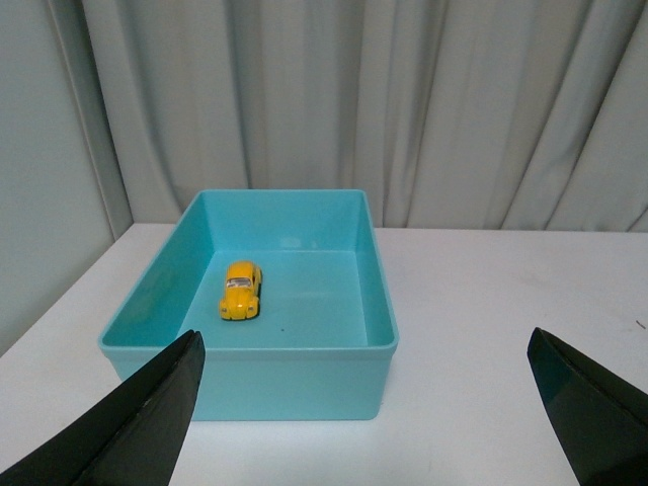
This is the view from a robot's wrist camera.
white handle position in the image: White handle not visible.
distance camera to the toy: 476 millimetres.
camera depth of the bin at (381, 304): 363 millimetres.
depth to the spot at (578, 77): 537 millimetres.
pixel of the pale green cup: Not in the image.
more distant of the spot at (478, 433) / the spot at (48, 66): The spot at (48, 66).
